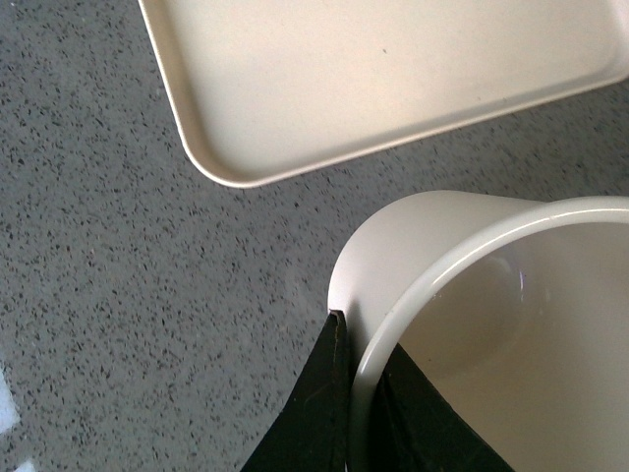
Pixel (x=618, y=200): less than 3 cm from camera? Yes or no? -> no
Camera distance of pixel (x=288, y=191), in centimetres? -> 23.2
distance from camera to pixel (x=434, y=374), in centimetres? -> 16.2
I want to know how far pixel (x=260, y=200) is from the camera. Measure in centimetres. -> 22.9
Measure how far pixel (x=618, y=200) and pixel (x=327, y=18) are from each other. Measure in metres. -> 0.219
